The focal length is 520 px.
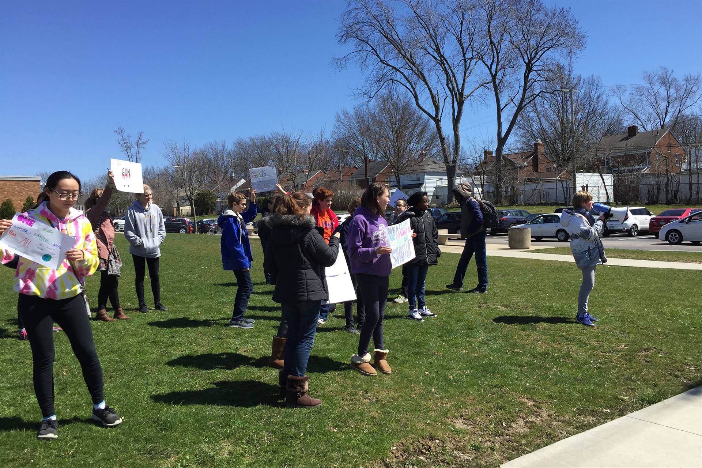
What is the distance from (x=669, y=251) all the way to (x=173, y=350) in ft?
54.9

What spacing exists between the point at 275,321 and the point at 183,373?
2271 millimetres

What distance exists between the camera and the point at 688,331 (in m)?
6.34

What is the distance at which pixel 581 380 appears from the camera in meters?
4.84

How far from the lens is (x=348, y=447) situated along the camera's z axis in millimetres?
3518

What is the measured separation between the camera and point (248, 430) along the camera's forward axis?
3.70m

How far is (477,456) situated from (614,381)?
206 centimetres

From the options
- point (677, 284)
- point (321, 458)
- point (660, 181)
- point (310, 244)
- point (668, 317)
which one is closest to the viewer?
point (321, 458)

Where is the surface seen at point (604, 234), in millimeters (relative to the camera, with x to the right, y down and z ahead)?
(13088, 9, 26922)

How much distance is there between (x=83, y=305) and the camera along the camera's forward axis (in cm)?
364

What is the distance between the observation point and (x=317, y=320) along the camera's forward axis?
4.23m

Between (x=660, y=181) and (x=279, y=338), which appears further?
(x=660, y=181)

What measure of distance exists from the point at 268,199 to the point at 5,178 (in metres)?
42.8

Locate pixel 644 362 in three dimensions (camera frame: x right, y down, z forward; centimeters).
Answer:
(298, 131, 531)

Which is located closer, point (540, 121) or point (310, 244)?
point (310, 244)

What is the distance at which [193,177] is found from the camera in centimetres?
4428

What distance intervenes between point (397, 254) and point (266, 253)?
1.74 metres

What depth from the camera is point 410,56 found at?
3881cm

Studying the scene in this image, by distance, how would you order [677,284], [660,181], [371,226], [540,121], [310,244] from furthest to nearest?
[540,121] > [660,181] > [677,284] > [371,226] > [310,244]

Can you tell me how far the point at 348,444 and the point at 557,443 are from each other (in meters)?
1.47

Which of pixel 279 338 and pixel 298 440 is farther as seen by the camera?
pixel 279 338

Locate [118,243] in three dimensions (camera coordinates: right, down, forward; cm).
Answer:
(-1099, 46, 2464)

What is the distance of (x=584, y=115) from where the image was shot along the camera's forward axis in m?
60.2
